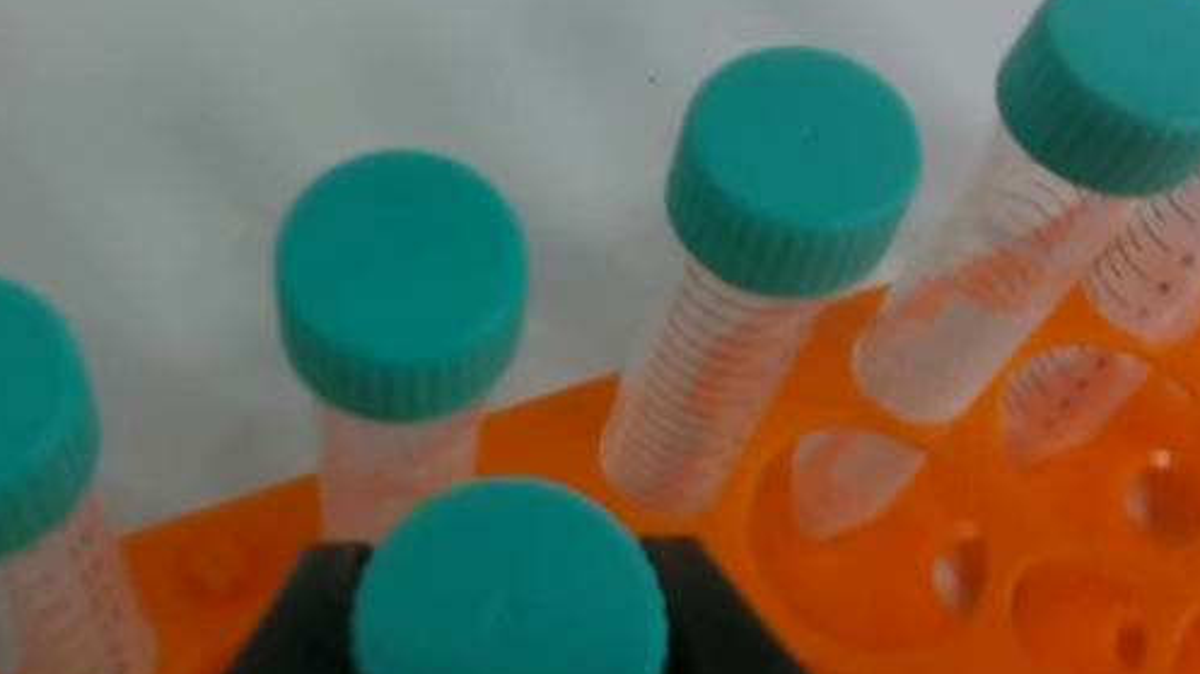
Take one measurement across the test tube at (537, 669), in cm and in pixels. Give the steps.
Physical span ~ 1.9 cm
Opposite edges: (351, 669), (665, 669)
Apparent span = 665 - 351 = 314 px
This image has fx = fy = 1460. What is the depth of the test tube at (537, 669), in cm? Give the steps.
Depth = focal length * physical span / apparent span = 1460 * 1.9 / 314 = 8.8 cm
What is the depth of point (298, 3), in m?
0.304
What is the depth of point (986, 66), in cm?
29.3
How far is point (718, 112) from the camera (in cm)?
12.9
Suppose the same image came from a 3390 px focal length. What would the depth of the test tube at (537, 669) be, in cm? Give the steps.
Depth = focal length * physical span / apparent span = 3390 * 1.9 / 314 = 20.5 cm
